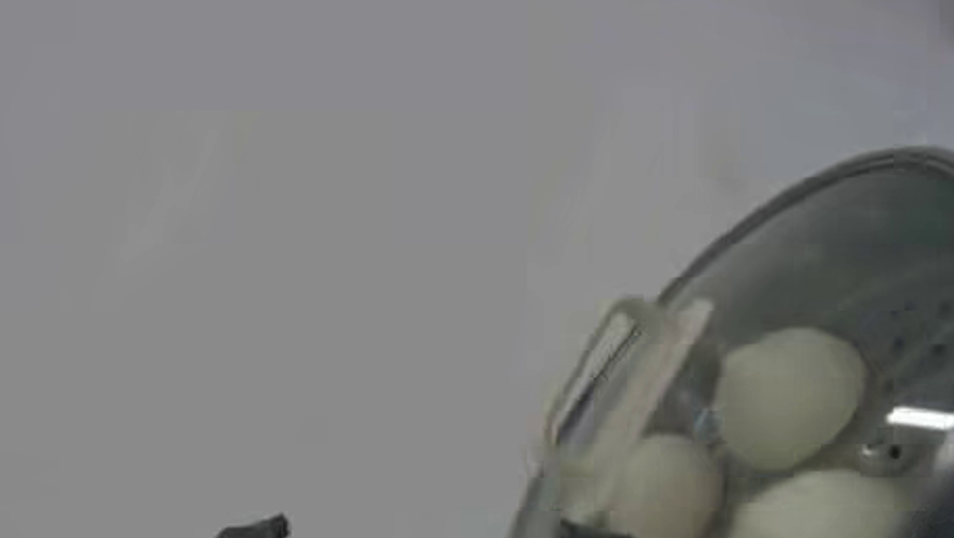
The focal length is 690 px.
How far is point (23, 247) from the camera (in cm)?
60.4
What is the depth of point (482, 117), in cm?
67.0
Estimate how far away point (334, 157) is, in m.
0.647
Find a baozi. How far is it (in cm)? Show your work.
Location: (790, 395)
Endpoints: (761, 339), (818, 452)
Size in pixels = sqrt((818 - 761)^2 + (452 - 339)^2) = 127 px
Actual size: about 6.8 cm
Depth = focal length * actual size / size in pixels = 690 * 6.8 / 127 = 36.9 cm
